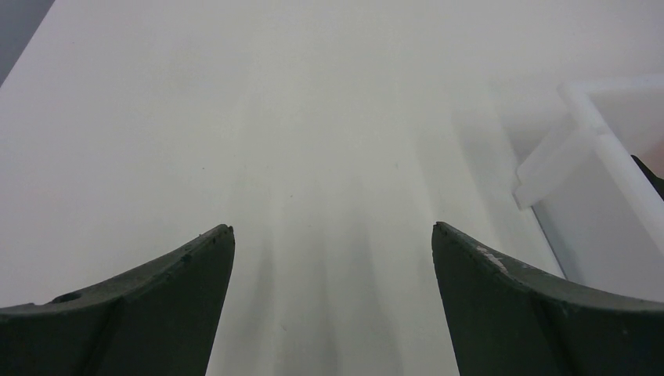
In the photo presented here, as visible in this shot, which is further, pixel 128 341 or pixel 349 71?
pixel 349 71

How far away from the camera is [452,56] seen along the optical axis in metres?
0.31

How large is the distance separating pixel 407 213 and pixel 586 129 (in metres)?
0.11

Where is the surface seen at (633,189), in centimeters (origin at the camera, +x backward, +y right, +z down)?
(-14.9, 13.2, 0.0)

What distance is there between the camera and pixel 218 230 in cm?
13.3

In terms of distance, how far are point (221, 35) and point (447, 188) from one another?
251 mm

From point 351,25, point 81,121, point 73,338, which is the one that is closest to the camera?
point 73,338

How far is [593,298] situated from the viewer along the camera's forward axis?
0.227 ft

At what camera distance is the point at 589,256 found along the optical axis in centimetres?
19.0

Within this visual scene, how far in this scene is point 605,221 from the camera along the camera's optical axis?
173 millimetres

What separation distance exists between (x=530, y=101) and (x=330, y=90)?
6.63 inches

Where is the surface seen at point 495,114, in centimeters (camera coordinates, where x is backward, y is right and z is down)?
(-27.4, 12.8, -6.0)

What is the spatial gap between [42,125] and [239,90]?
5.94 inches

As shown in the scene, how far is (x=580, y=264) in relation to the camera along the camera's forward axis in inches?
7.73

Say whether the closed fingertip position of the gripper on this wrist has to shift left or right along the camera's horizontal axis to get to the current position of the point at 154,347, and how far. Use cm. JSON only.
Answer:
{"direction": "left", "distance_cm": 4.3}

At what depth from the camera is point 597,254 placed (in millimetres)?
183

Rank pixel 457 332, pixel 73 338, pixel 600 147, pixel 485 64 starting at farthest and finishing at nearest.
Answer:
pixel 485 64 > pixel 600 147 > pixel 457 332 > pixel 73 338

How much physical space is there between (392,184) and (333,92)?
3.91 inches

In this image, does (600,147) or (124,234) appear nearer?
(600,147)

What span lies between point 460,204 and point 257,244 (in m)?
0.14

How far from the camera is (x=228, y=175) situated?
0.24 metres

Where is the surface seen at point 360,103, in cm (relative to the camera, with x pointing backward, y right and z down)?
(-27.7, 1.9, -7.0)

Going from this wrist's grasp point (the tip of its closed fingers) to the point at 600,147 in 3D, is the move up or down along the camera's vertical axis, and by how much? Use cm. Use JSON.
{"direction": "up", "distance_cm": 3.9}

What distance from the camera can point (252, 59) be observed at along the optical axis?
30.3 cm

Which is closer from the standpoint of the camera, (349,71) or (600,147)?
(600,147)

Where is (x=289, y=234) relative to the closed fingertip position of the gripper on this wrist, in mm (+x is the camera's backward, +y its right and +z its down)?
(-67, -29, 10)

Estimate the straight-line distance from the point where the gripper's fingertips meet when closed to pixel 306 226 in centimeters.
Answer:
7.3
